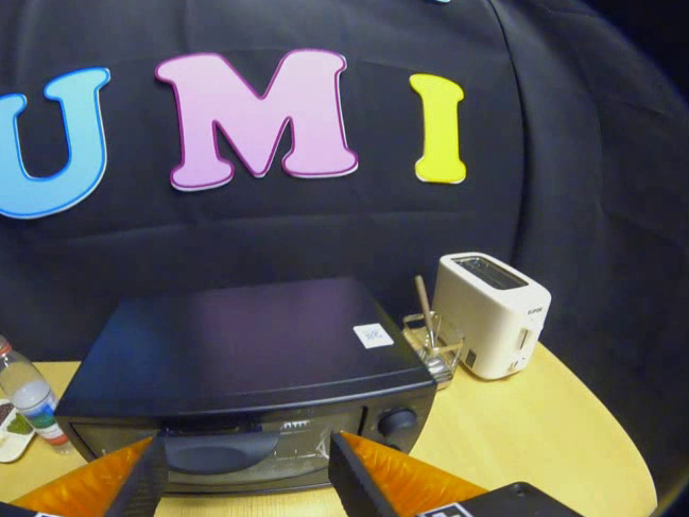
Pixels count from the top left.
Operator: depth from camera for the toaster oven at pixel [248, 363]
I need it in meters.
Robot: 0.275 meters
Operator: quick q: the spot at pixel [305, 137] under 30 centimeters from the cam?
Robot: No
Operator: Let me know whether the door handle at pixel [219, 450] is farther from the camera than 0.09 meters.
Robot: Yes
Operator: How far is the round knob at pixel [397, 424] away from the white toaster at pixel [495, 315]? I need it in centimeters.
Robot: 30.4 centimeters
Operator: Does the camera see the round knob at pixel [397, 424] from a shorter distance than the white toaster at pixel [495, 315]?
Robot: Yes
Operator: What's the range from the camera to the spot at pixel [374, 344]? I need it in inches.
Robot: 12.2 inches
